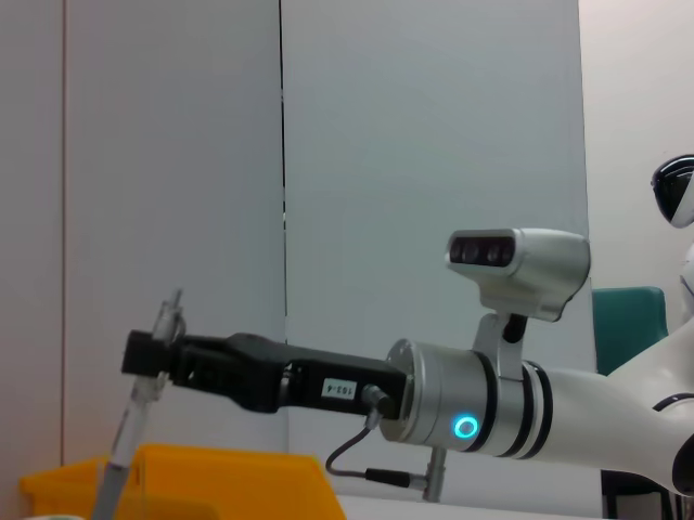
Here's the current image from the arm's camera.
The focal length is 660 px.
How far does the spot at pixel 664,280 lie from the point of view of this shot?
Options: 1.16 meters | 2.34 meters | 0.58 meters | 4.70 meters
2.34 meters
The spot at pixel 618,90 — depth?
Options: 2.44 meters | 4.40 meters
2.44 meters
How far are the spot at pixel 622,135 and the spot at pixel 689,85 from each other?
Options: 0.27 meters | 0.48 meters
0.27 meters
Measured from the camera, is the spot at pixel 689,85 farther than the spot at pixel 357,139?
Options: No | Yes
Yes
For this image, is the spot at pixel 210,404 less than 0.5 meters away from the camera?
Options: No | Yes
No
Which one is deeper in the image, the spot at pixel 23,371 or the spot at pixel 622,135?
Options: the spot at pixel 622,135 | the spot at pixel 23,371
the spot at pixel 622,135
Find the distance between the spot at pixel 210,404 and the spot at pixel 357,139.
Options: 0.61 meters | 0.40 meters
0.40 meters
